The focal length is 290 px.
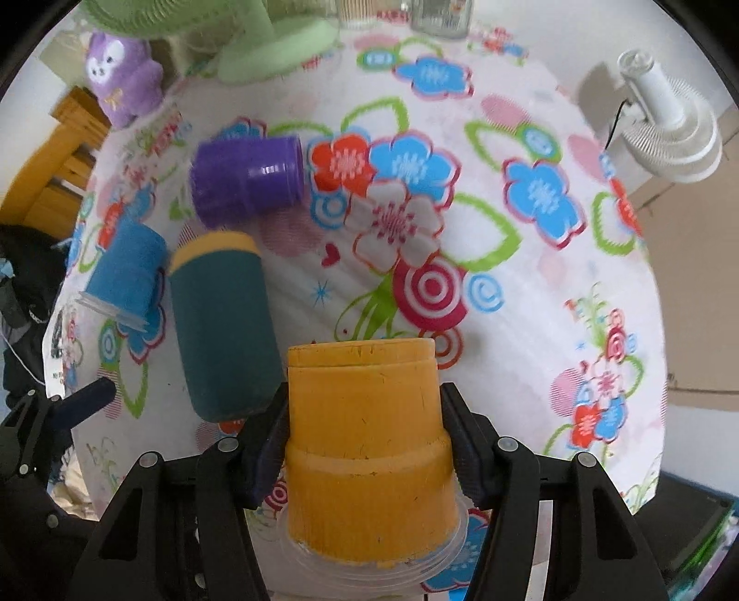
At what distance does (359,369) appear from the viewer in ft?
0.262

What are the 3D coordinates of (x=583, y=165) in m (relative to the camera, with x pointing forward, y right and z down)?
(0.189, 0.212, -0.148)

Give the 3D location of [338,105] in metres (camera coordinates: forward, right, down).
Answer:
(0.217, -0.028, -0.201)

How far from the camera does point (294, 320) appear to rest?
0.192 meters

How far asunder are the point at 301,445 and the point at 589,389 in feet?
0.690

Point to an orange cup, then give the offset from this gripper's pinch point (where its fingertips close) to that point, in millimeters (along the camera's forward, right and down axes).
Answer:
(369,444), offset (-53, 0, 0)

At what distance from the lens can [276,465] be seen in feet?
0.259

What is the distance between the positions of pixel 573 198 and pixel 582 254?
5.4 centimetres

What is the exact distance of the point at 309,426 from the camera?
8.2cm

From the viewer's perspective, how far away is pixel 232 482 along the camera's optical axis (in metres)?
0.061

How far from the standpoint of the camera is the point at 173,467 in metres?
0.063

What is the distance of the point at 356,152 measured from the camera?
0.677ft

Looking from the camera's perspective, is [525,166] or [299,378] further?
[525,166]

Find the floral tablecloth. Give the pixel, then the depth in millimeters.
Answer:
[531,301], 179 millimeters

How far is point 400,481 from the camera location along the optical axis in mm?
74

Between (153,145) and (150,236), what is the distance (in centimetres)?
19.5

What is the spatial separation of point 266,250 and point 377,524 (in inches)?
7.49

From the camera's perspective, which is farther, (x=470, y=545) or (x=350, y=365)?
(x=470, y=545)

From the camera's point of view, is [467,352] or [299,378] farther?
[467,352]
